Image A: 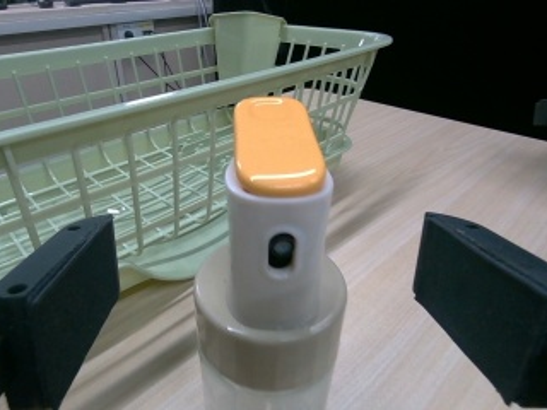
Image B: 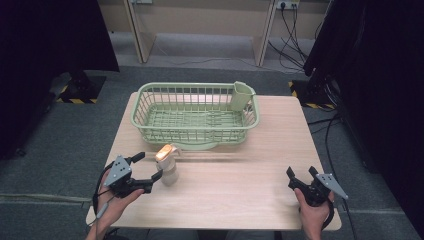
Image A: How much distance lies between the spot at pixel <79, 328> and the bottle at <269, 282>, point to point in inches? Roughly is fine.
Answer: roughly 2 inches
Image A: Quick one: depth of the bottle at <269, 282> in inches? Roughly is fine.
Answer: roughly 5 inches
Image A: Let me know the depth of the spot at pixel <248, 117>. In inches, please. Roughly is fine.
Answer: roughly 5 inches
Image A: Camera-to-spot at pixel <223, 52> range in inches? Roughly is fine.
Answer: roughly 18 inches
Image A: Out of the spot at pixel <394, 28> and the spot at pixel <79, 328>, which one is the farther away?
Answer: the spot at pixel <394, 28>
